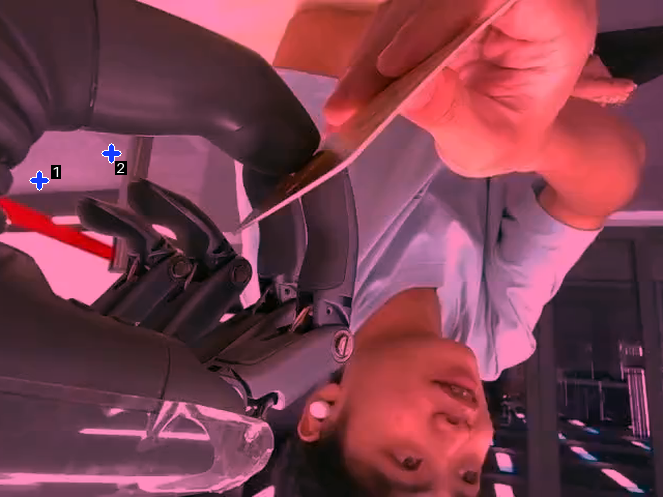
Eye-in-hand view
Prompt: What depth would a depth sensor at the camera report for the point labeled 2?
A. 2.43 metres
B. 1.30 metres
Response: A. 2.43 metres

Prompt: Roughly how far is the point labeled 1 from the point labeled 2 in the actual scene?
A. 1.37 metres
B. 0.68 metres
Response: B. 0.68 metres

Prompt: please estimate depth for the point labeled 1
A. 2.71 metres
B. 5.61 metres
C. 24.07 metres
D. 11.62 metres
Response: A. 2.71 metres

